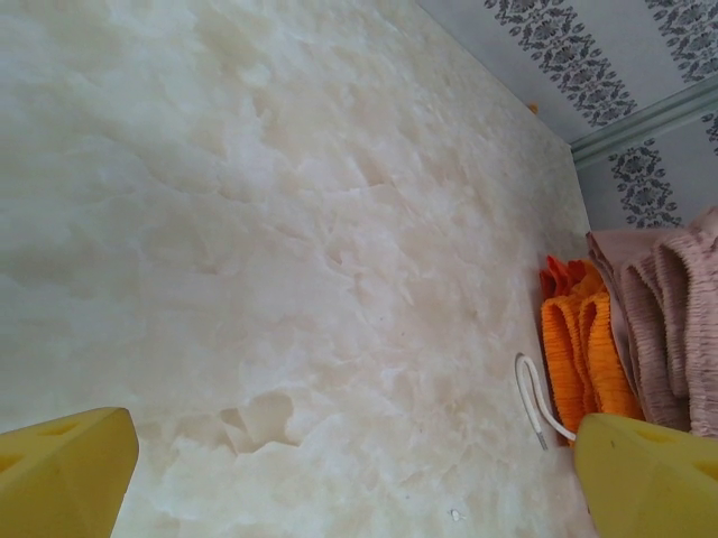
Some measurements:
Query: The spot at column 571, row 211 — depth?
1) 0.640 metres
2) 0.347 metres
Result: 1
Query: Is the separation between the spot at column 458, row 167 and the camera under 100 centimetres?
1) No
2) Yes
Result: 2
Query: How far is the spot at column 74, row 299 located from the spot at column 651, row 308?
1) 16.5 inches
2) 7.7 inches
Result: 1
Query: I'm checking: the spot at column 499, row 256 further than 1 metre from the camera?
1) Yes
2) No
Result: 2
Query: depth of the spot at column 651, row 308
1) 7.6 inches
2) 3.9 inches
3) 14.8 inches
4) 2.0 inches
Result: 3
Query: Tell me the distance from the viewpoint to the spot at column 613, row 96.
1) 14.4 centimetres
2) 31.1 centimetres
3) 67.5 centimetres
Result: 3
